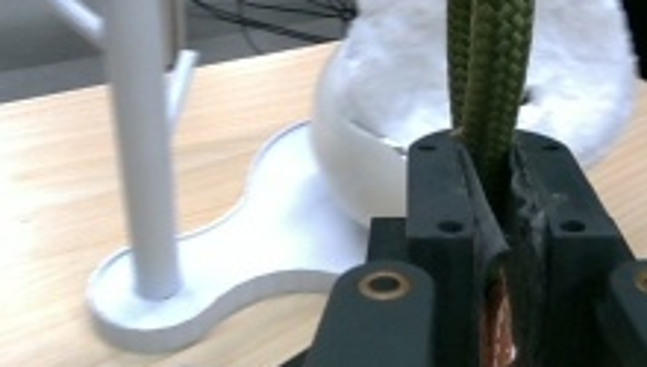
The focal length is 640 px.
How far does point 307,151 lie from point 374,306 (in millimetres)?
339

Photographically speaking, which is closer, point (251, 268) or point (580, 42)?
point (580, 42)

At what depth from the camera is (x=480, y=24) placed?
0.288 feet

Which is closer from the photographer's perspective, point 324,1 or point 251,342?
point 251,342

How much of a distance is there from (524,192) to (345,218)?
0.268 m

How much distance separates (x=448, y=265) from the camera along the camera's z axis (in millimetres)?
79

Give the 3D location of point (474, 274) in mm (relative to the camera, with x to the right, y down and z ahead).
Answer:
(19, 12, 80)

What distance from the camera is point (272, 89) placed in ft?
1.613

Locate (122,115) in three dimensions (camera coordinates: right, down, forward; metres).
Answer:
(-0.073, -0.026, 0.250)

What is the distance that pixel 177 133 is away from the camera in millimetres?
437

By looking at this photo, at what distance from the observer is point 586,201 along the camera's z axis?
82 millimetres

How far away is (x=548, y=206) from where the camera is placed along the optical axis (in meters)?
0.082

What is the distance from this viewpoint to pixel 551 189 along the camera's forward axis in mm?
86

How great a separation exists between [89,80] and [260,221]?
4.980ft

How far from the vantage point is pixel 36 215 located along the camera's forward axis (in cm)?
36.6

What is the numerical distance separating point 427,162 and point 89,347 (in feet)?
0.799

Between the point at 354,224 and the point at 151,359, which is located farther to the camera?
the point at 354,224

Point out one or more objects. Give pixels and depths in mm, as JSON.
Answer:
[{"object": "white hook stand", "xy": [133, 36], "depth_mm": 227}]
